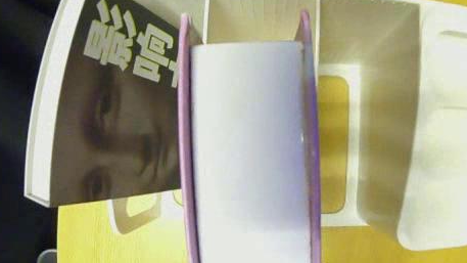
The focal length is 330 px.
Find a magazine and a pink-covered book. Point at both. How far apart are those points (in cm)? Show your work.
Magazine: pixel (115, 106), depth ≈ 21.2 cm
Pink-covered book: pixel (251, 209), depth ≈ 9.8 cm
Gap across the image ≈ 11.1 cm
Depth gap = 21.2 - 9.8 = 11.4 cm
Distance = sqrt(gap across the image^2 + depth gap^2) = sqrt(11.1^2 + 11.4^2) = 15.9 cm
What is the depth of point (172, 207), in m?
0.401
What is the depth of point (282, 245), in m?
0.097
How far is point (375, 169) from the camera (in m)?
0.348
